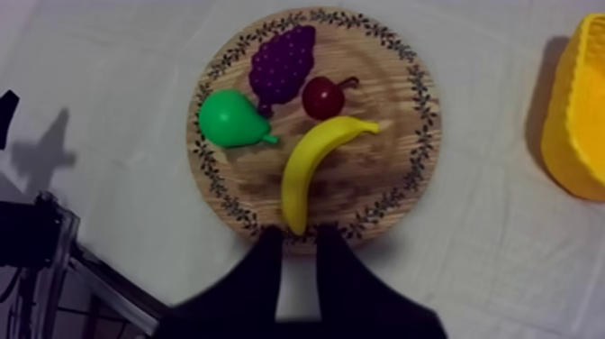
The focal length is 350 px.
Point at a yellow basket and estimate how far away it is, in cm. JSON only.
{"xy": [570, 96], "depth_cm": 27.4}
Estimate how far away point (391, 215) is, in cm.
36.9
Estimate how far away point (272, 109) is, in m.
0.414
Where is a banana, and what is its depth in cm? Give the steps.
Location: (335, 132)
Edges: (282, 212), (352, 117)
Apparent size = sqrt((352 - 282)**2 + (212 - 117)**2) = 118 px
Real size ~ 12.5 cm
Depth = focal length * real size / apparent size = 350 * 12.5 / 118 = 37.1 cm
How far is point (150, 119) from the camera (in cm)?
43.7
